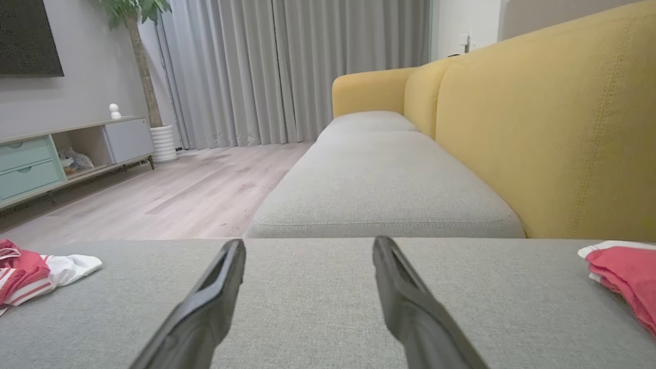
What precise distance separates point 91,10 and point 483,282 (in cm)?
371.9

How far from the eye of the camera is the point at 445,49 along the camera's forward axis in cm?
273.0

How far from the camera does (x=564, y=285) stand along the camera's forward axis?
316 mm

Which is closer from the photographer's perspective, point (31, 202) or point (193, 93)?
point (31, 202)

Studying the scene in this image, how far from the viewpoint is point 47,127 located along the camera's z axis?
7.428 ft

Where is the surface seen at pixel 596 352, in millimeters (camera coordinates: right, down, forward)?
(203, 126, 231)

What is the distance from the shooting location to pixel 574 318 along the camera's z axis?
0.268 metres

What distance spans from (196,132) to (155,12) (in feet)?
4.518

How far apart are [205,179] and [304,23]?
2.109m

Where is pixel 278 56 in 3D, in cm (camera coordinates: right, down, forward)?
(-55.1, -140.5, 364.8)

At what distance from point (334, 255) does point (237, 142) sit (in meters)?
3.770

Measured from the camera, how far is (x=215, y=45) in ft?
12.048

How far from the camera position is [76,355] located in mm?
247

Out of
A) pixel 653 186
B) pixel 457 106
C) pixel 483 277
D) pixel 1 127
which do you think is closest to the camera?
pixel 483 277

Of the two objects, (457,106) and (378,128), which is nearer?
(457,106)

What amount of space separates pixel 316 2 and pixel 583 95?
136.66 inches

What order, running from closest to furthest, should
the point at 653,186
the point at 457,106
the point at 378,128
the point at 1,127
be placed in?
the point at 653,186, the point at 457,106, the point at 378,128, the point at 1,127

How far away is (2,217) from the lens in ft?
6.195

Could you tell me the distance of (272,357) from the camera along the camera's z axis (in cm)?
23.6

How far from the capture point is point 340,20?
138.27 inches

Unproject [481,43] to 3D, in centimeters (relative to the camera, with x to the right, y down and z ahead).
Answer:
(84.9, -77.6, 190.5)

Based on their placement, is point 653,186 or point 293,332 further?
point 653,186

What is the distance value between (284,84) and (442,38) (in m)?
1.706
